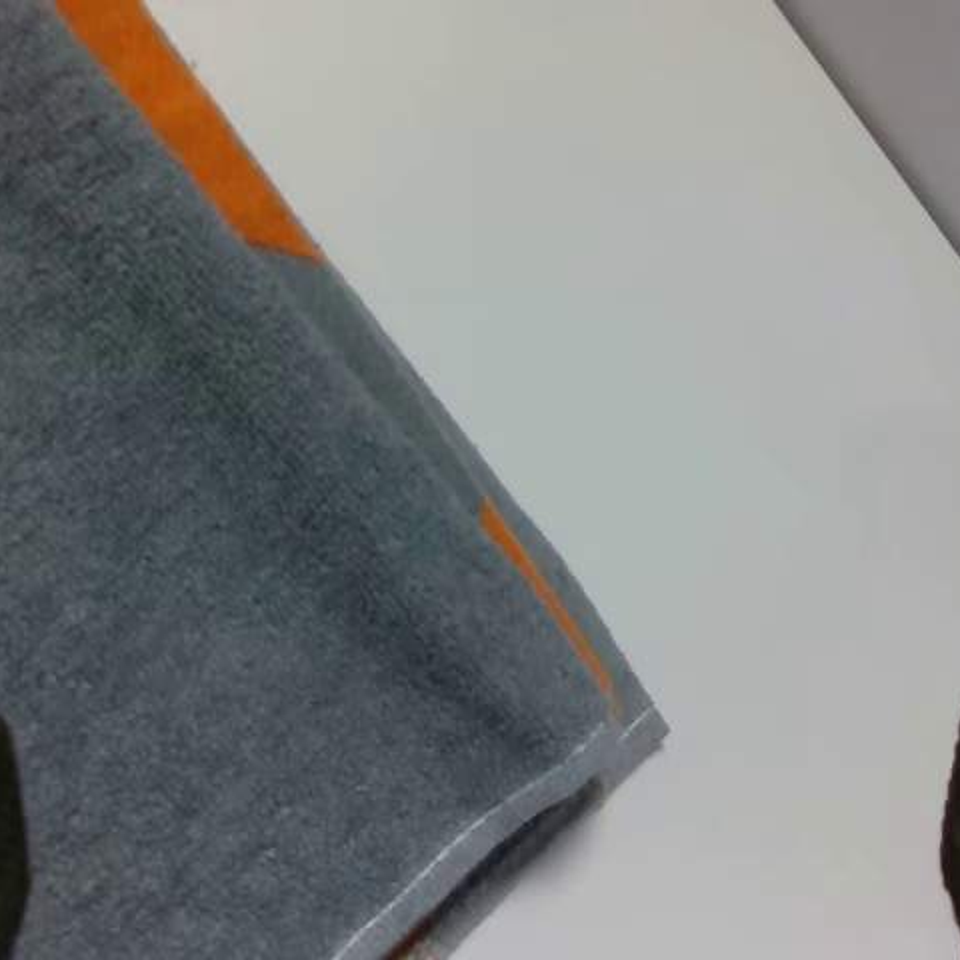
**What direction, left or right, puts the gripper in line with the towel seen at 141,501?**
left

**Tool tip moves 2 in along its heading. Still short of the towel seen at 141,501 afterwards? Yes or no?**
yes

